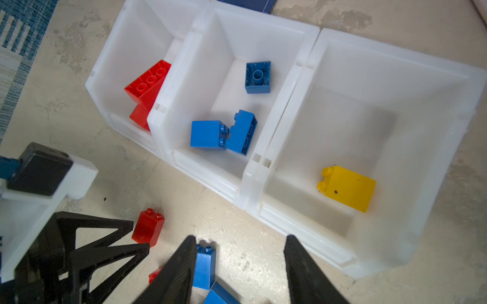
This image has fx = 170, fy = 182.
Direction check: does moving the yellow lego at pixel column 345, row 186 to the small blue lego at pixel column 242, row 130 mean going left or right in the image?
left
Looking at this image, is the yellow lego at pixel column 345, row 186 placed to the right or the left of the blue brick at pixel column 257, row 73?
right
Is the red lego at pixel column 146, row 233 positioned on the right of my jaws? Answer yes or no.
No.
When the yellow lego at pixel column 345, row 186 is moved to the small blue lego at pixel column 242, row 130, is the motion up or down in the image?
up
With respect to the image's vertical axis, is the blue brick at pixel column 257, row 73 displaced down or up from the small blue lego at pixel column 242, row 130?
up
